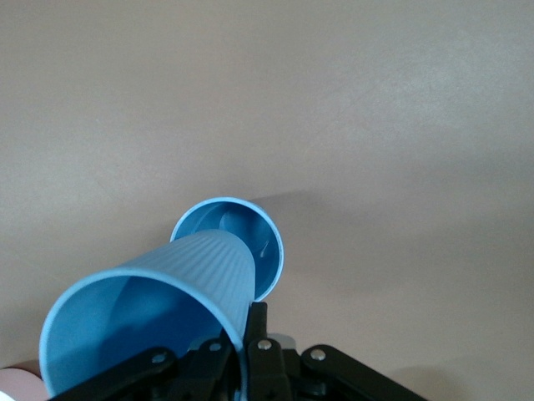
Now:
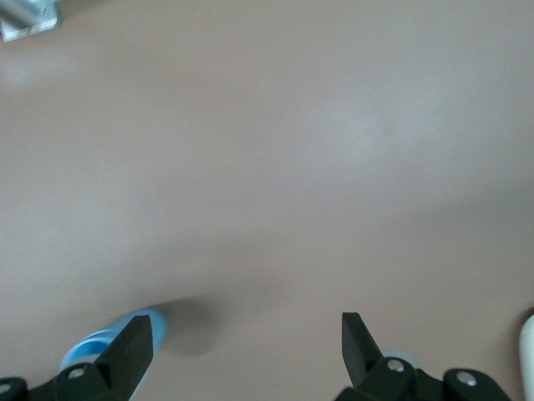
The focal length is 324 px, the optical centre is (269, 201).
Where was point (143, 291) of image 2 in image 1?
[244, 179]
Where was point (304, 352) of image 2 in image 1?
[471, 281]
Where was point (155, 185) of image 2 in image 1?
[274, 20]
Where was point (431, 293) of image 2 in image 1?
out of view
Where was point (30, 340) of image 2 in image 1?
[79, 243]
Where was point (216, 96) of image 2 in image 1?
out of view
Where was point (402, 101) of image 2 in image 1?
out of view
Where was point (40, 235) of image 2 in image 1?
[98, 90]
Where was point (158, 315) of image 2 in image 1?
[265, 215]
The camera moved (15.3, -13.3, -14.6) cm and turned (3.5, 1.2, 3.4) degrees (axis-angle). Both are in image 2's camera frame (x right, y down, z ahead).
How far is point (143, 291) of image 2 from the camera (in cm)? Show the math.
Match in image 1: (244, 179)
Lens distortion: small
Corrected for the turn = (244, 179) rotated by (-3.5, -1.2, -3.4) degrees = (237, 201)
Shift in x = 237 - 143 = 94 px
Pixels from centre = 237 - 269 = -32 px
Depth = (focal length * move right - pixels from centre * move ahead) / shift = (324 * 15.3 - (-32) * (-14.6)) / 94 = (4957.2 - 467.2) / 94 = 4490 / 94 = 47.8 cm
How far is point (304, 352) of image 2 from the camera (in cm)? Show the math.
Match in image 1: (471, 281)
Lens distortion: small
Corrected for the turn = (471, 281) rotated by (-3.5, -1.2, -3.4) degrees = (470, 289)
Shift in x = 470 - 304 = 166 px
Pixels from centre = 470 - 269 = 201 px
Depth = (focal length * move right - pixels from centre * move ahead) / shift = (324 * 15.3 - 201 * (-14.6)) / 166 = (4957.2 - (-2934.6)) / 166 = 7891.8 / 166 = 47.5 cm
